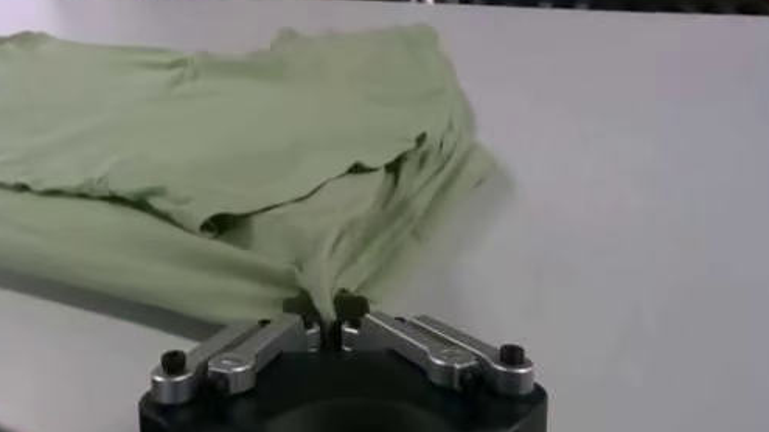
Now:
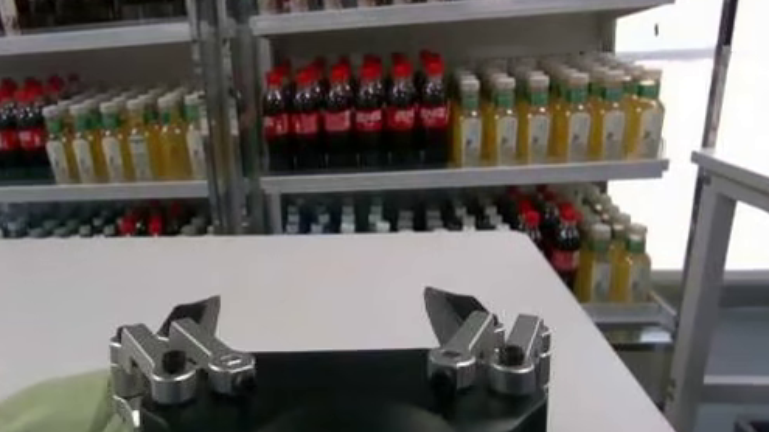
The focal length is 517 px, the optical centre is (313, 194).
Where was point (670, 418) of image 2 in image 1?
out of view
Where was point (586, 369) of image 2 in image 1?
out of view
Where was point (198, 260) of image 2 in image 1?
[435, 27]
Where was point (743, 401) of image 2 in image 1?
out of view
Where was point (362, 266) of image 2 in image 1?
[639, 47]
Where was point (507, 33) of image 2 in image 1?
out of view
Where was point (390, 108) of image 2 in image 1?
out of view
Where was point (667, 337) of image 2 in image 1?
out of view
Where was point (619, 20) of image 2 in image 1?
out of view
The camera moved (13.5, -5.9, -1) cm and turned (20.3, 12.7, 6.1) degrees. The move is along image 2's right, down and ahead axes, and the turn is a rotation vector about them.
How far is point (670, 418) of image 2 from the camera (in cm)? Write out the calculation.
In image 1: out of view, so can't triangulate
Depth ≈ 107.3 cm
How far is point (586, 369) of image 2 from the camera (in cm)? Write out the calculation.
In image 1: out of view, so can't triangulate
Depth ≈ 40.0 cm
